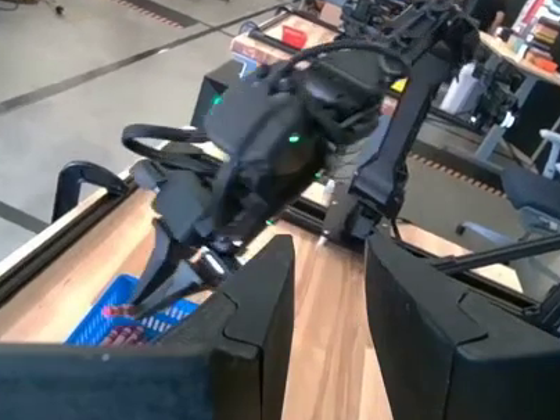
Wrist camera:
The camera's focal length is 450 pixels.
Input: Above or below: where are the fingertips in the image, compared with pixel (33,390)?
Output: The fingertips appear above pixel (33,390) in the image.
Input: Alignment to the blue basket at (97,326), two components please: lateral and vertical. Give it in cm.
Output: Shift it 21.0 cm to the left and 24.1 cm down.
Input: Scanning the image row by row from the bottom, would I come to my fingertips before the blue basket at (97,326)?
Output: No.
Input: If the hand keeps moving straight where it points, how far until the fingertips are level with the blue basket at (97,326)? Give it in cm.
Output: It's 28.0 cm.
